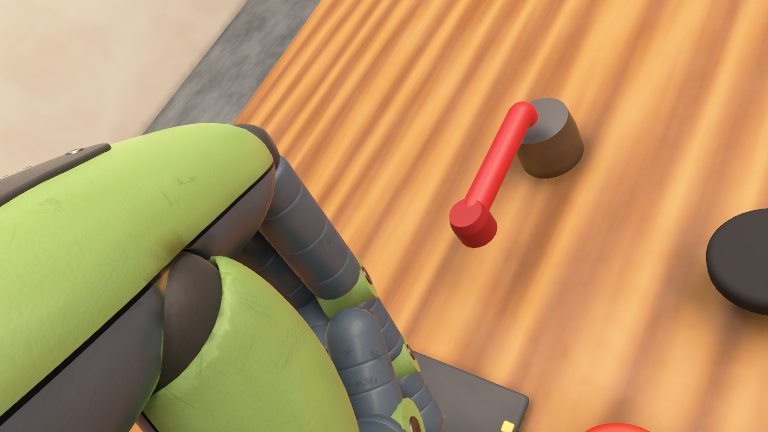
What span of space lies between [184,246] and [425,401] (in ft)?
0.387

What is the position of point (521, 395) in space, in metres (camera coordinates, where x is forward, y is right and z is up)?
(0.288, 0.074, -0.097)

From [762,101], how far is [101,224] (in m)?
0.369

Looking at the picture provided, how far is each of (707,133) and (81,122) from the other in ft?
9.373

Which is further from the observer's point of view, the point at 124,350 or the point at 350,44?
the point at 350,44

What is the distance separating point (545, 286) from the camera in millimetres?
323

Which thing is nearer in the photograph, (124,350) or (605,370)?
(124,350)

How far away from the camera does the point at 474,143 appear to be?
16.62 inches

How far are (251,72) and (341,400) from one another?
266.7 cm

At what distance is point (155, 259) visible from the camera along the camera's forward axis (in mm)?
74

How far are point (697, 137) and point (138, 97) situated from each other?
2.926 m

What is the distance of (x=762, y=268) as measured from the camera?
0.785 feet

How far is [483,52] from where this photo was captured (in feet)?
1.580

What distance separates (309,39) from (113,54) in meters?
2.429

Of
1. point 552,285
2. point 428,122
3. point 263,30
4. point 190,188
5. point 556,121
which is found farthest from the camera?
point 263,30

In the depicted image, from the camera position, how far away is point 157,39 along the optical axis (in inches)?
110.99

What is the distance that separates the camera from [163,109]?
288.0 centimetres

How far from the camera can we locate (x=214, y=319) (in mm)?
79

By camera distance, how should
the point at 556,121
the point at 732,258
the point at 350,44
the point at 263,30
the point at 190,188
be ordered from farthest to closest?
the point at 263,30 → the point at 350,44 → the point at 556,121 → the point at 732,258 → the point at 190,188

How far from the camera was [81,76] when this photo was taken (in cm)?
257.7

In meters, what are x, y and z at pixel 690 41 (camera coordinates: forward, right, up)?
(0.372, 0.213, 0.121)

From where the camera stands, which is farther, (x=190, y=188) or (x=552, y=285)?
(x=552, y=285)

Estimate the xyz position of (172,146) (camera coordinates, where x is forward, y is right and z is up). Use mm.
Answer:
(96, -38, 12)
